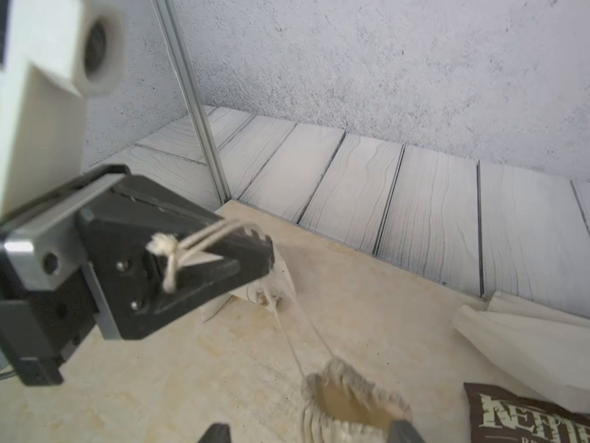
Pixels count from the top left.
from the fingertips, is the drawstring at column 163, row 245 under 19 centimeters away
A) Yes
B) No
A) Yes

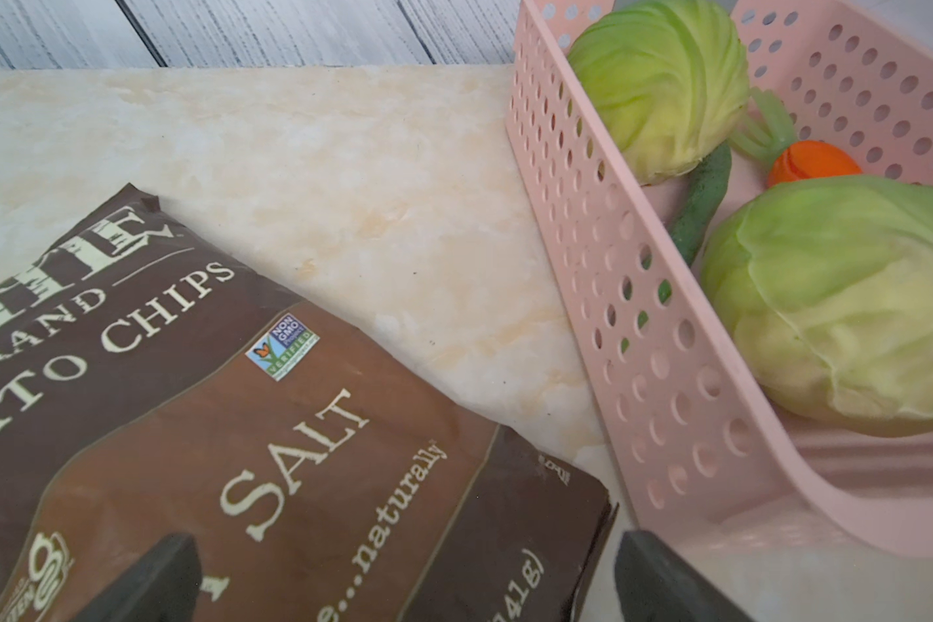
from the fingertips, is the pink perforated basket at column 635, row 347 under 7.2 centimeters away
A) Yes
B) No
B) No

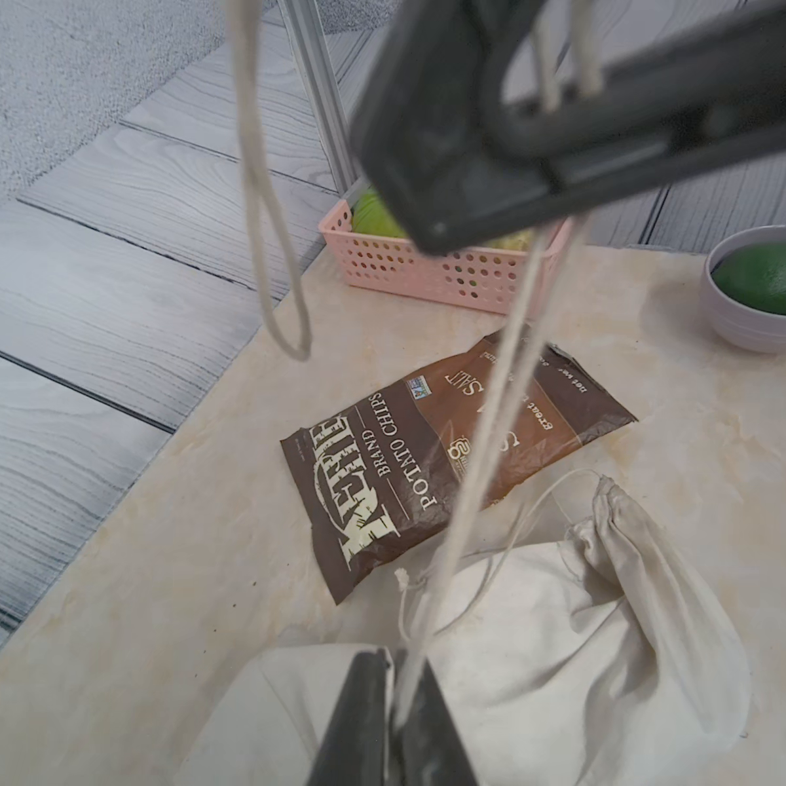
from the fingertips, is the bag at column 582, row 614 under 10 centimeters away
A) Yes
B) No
B) No

